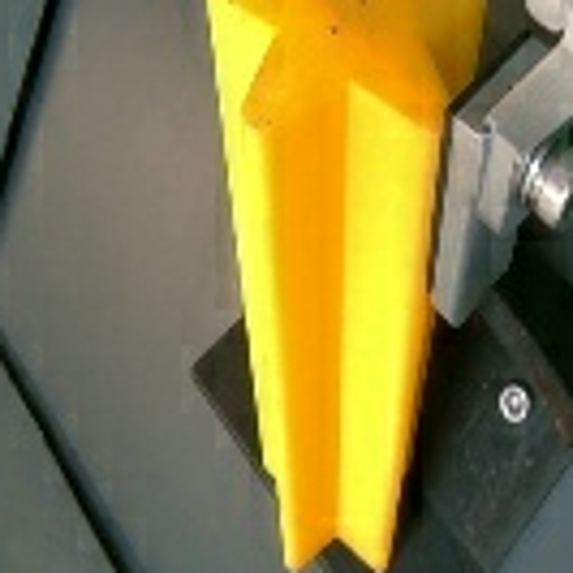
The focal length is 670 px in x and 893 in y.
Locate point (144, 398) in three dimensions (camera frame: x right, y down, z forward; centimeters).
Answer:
(-7.0, 4.2, 33.8)

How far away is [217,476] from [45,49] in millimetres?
190

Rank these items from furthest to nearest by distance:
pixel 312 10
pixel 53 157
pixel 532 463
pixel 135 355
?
pixel 53 157
pixel 135 355
pixel 532 463
pixel 312 10

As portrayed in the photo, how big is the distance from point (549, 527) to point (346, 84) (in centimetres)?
15.5

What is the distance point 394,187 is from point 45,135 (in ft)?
0.937

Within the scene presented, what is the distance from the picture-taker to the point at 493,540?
0.229 metres

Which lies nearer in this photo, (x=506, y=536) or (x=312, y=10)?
(x=312, y=10)

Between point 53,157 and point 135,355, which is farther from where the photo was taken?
point 53,157

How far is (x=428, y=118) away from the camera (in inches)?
4.60

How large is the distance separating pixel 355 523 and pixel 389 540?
0.49 inches

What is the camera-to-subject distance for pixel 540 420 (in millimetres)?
216

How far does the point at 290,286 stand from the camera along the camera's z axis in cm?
14.7

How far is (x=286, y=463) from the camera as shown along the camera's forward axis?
0.188 meters

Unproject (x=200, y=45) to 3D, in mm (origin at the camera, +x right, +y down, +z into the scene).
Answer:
(-37, -79, 300)

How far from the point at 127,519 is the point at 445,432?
0.188 meters

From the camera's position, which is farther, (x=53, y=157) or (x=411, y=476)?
(x=53, y=157)

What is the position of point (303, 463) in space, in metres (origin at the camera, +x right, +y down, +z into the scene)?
(0.005, 0.038, 0.191)

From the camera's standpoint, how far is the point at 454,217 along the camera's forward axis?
0.401ft

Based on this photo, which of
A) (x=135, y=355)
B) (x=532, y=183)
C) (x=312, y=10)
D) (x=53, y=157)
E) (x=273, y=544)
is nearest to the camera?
(x=532, y=183)

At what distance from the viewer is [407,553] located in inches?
9.23

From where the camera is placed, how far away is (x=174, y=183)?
12.41 inches

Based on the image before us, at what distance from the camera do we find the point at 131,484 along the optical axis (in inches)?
13.70

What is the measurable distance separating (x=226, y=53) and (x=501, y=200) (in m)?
0.061
